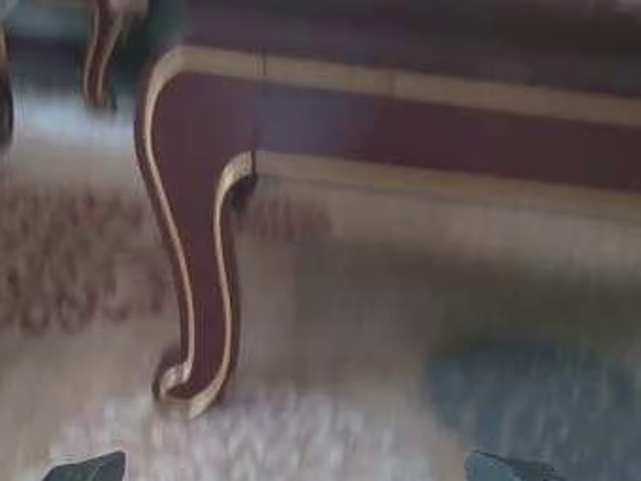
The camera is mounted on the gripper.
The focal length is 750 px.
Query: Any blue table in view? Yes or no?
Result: no
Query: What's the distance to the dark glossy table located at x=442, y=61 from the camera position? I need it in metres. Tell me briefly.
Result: The camera sees the dark glossy table located at x=442, y=61 at a depth of 0.714 m.
